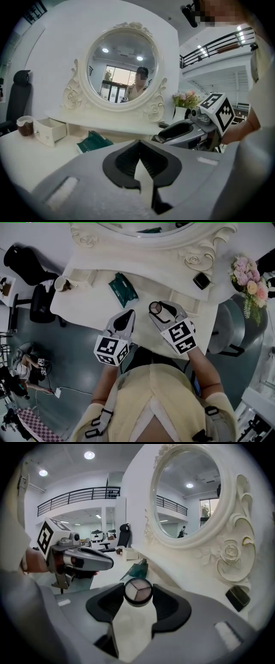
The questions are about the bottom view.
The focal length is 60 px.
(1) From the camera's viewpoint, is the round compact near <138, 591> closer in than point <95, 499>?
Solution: yes
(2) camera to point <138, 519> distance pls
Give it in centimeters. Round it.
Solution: Roughly 76 centimeters.
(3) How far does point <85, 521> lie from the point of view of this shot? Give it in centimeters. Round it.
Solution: About 324 centimeters from the camera.
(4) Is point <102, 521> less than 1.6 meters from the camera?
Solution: no
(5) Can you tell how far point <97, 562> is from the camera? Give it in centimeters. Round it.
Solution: About 12 centimeters from the camera.
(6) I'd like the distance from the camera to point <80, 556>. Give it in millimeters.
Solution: Looks like 101 millimeters.
